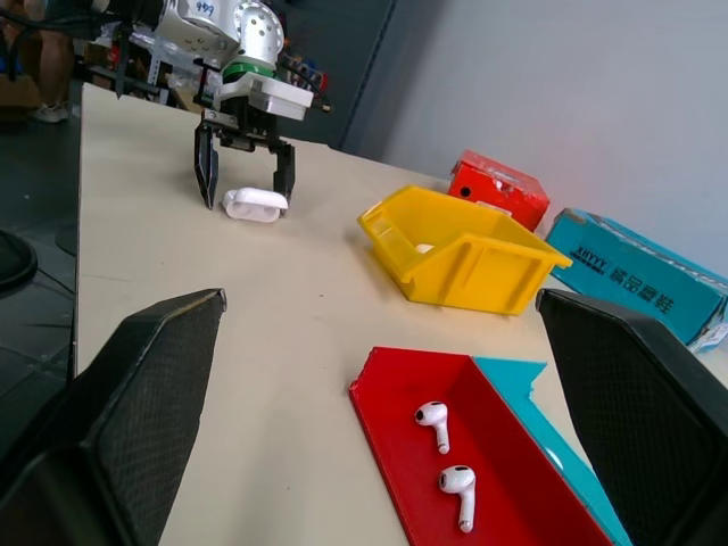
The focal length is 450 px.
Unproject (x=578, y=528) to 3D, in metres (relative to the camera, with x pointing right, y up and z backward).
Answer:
(0.101, -0.118, -0.203)

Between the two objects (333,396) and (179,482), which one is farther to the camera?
(333,396)

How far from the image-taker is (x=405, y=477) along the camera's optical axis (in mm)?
228

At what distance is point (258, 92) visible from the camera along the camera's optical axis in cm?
38.0

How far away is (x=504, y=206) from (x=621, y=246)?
0.191 meters

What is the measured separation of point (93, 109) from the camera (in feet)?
1.761

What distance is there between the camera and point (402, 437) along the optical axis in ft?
0.824

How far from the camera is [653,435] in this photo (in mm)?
64

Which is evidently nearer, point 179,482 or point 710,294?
point 179,482

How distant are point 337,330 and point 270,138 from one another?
215 millimetres

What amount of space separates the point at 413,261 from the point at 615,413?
32.4 cm

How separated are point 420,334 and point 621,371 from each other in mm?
297

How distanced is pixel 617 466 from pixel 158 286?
0.283 m

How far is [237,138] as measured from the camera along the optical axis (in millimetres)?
427

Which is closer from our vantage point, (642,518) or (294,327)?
(642,518)

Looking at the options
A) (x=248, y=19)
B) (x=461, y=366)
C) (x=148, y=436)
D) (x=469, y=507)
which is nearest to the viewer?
(x=148, y=436)

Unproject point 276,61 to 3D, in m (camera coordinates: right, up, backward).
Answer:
(-0.079, 0.204, -0.434)

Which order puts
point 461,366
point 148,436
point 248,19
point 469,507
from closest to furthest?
point 148,436
point 469,507
point 461,366
point 248,19

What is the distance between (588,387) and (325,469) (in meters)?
0.164

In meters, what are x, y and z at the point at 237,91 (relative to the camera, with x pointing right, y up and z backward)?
(-0.108, 0.162, -0.400)

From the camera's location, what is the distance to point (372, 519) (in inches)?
7.84

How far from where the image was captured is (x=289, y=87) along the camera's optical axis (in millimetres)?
379

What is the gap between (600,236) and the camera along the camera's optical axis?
2.079ft
